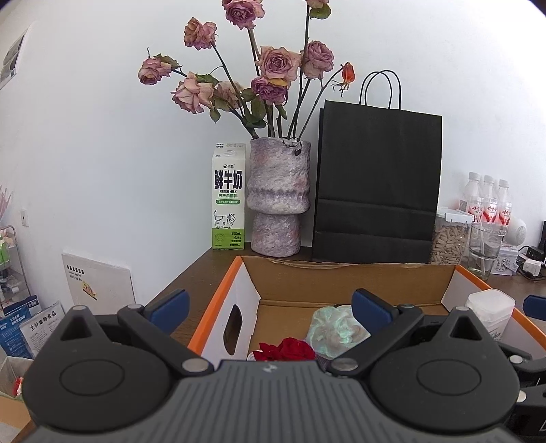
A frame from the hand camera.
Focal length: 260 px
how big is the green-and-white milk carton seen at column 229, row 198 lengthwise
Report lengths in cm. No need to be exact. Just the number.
24
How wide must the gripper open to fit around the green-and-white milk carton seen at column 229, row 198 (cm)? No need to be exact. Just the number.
7
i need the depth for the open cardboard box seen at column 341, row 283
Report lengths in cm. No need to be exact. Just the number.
33
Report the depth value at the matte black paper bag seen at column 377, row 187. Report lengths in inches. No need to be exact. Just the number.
18
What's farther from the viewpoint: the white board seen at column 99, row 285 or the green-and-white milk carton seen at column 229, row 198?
white board
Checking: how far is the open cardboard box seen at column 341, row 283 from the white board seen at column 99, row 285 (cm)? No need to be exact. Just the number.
89
